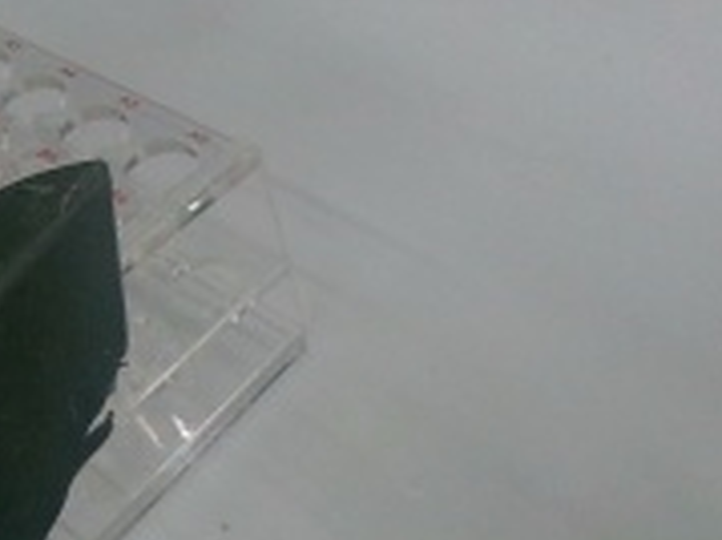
Distance of the spot at pixel 566,477 relative to the spot at pixel 248,151? (in centimeters) Return JSON.
=> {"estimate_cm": 10.7}
Determine whether the spot at pixel 691,143 is positioned at a distance of less than 40 cm from the camera. Return JSON.
=> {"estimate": true}
Depth comparison between the spot at pixel 110,457 and the spot at pixel 598,215: which is farther? Return JSON.
=> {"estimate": "spot at pixel 598,215"}
From the camera's point of view, which is nearer: the spot at pixel 239,227 or the spot at pixel 46,219? Return JSON.
=> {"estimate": "spot at pixel 46,219"}
How far from the spot at pixel 239,227 is the spot at pixel 46,219? (in centimeters) Return JSON.
=> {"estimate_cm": 19.3}
From the spot at pixel 691,143, how far is the spot at pixel 110,457? (in centimeters) Return JSON.
=> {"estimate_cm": 20.2}
The spot at pixel 248,151 — depth? (in centimeters) Return JSON.
=> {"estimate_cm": 19.1}
